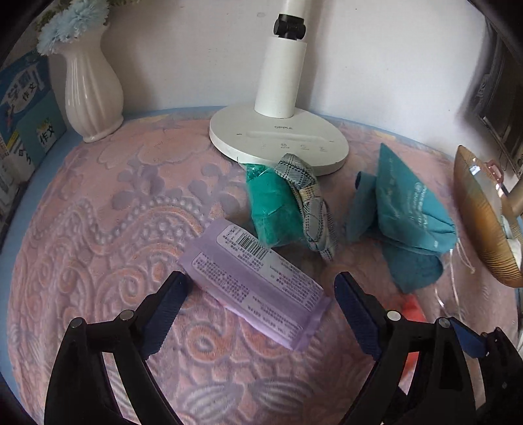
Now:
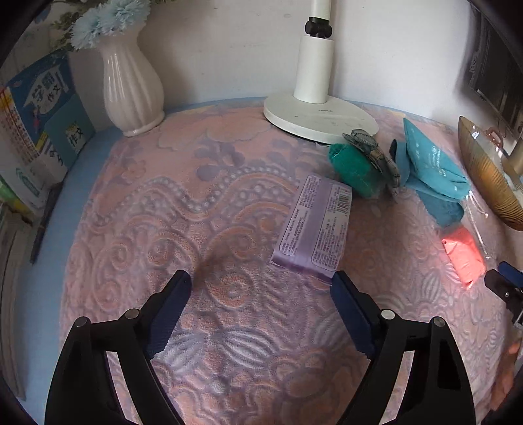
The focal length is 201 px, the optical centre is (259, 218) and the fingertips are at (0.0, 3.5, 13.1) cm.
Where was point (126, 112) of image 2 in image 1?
[81, 118]
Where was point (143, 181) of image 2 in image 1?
[75, 199]
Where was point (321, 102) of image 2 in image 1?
[285, 117]
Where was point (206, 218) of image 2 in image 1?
[106, 253]
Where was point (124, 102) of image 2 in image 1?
[79, 108]
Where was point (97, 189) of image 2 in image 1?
[45, 198]
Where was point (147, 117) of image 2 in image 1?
[100, 125]
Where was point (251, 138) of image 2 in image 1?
[181, 161]
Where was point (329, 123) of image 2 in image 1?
[278, 144]
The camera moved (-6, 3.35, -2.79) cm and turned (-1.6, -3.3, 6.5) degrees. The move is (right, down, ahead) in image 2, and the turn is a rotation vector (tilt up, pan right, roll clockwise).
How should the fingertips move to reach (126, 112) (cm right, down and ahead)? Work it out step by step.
Match in image 1: (81, 118)
Lens distortion: too large to triangulate
Depth ≈ 19.9 cm
Right of the camera ≈ -17.8 cm
Down from the camera ≈ -14.2 cm
From the fingertips = (right, down, depth) − fingertips = (-17.8, -14.2, 19.9) − (0.0, 3.5, 13.1) = (-17.8, -17.7, 6.8) cm
Between the fingers? no
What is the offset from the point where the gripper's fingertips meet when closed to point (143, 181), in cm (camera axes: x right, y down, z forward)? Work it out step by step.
Match in image 1: (75, 199)
Lens distortion: too large to triangulate
Depth ≈ 16.8 cm
Right of the camera ≈ -11.1 cm
Down from the camera ≈ -3.5 cm
From the fingertips = (right, down, depth) − fingertips = (-11.1, -3.5, 16.8) − (0.0, 3.5, 13.1) = (-11.1, -7.0, 3.7) cm
Between the fingers? no
